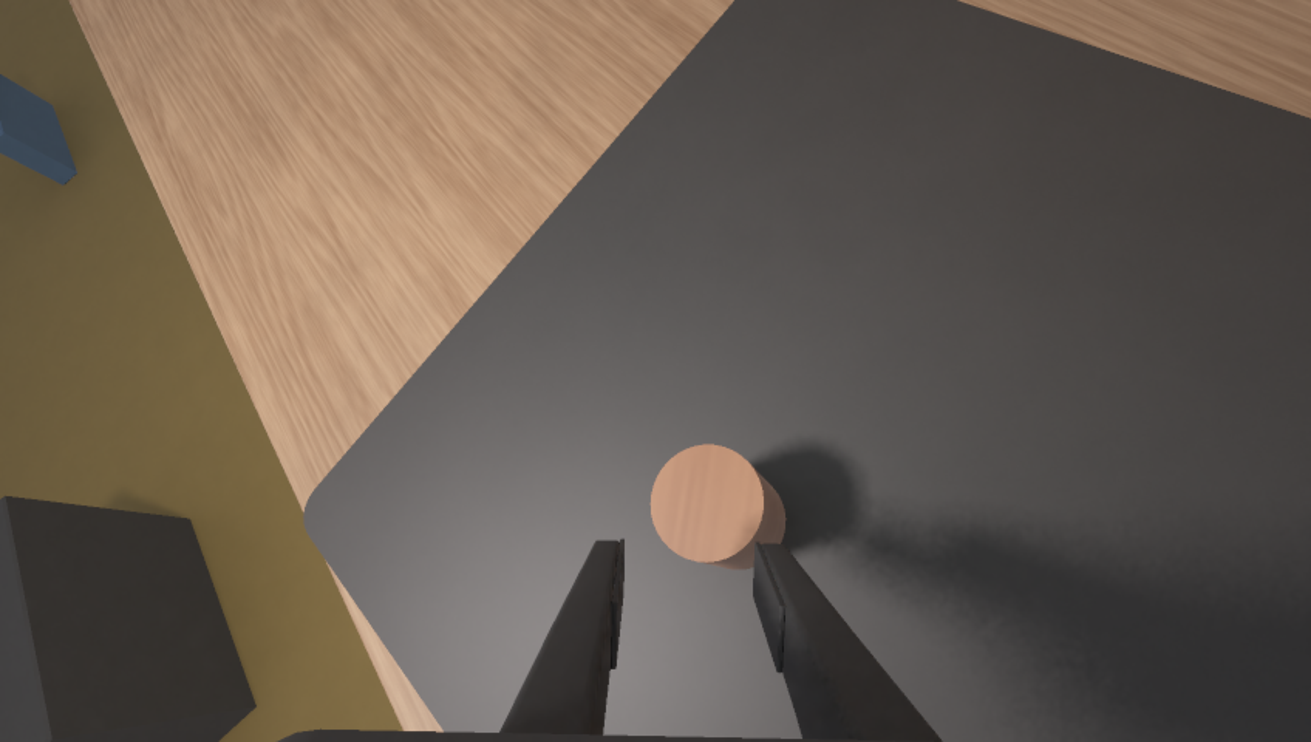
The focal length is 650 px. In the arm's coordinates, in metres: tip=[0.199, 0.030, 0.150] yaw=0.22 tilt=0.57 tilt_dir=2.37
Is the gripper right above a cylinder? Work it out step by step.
Cylinder: at (715, 507)
Going straight down, the gripper lands at: (754, 579)
Offset right in the picture ≈ -0.004 m
Offset up in the picture ≈ 0.019 m
Picture right, in the arm's axes = (cos(yaw), sin(yaw)) = (cos(0.22), sin(0.22)) = (0.976, 0.218)
Picture up, in the arm's axes = (-sin(yaw), cos(yaw)) = (-0.218, 0.976)
Move = offset right · picture right + offset up · picture up = -0.004 · (0.976, 0.218) + 0.019 · (-0.218, 0.976) = (-0.008, 0.018) m
Target = tip + move = (0.199, 0.030) + (-0.008, 0.018) = (0.191, 0.048) m
Length of the move = √((-0.008)² + 0.018²) = 0.01970 m
Lined up (within 0.02 m)? 0.01970 < 0.02, so yes
